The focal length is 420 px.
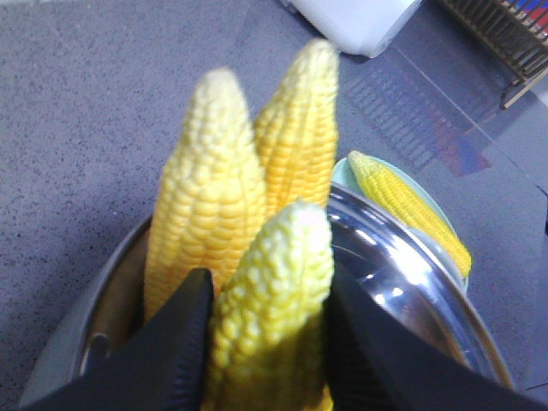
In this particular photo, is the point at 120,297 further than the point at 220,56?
No

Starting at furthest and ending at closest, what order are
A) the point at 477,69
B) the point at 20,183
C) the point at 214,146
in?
the point at 477,69
the point at 20,183
the point at 214,146

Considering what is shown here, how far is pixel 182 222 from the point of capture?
144mm

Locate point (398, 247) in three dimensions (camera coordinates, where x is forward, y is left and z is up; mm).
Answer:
(275, -87, -38)

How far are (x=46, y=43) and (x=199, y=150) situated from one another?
34.4 cm

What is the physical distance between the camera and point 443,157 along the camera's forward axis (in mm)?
702

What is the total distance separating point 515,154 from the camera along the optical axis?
34.49 inches

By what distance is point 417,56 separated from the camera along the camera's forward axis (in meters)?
0.93

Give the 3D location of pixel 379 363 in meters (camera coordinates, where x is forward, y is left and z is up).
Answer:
(0.072, -0.019, -0.029)

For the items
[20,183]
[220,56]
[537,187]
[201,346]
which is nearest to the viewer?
[201,346]

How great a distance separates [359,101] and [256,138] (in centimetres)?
51.9

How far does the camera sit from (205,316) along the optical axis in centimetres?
9.8

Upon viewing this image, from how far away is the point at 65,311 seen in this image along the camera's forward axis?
0.902ft

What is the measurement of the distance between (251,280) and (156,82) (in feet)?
1.28

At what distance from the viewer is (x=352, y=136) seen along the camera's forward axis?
58.8 centimetres

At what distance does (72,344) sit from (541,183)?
949 mm

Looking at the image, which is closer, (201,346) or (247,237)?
(201,346)

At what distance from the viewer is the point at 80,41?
1.397 feet

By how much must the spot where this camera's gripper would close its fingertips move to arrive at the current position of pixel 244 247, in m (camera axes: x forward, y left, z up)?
(0.029, 0.007, 0.009)

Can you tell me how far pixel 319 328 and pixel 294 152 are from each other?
10.1 cm

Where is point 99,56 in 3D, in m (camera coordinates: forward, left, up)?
(0.427, 0.164, 0.133)

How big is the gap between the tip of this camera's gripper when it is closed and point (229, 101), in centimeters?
6.1

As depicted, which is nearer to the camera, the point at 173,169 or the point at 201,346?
the point at 201,346

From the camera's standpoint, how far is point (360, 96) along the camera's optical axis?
673mm

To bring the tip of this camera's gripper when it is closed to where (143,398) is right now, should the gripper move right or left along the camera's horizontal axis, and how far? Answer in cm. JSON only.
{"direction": "left", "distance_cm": 1.7}

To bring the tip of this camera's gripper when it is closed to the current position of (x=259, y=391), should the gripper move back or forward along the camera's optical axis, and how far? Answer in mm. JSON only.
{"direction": "back", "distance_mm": 26}

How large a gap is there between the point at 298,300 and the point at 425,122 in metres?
0.72
